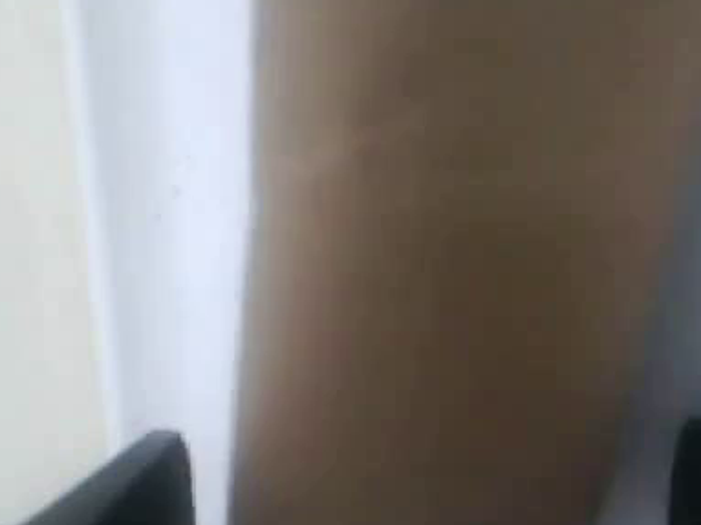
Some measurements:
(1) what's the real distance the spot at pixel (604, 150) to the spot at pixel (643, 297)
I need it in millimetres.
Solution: 21 mm.
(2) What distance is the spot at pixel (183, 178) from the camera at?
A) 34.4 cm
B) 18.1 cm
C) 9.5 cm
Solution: B) 18.1 cm
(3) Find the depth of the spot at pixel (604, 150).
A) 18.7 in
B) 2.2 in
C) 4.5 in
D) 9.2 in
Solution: C) 4.5 in
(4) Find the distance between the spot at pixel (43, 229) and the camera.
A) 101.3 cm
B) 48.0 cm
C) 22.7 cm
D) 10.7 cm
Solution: C) 22.7 cm
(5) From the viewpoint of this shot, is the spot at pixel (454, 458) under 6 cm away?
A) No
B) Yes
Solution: A) No
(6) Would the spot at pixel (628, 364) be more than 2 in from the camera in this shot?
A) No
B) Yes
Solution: B) Yes
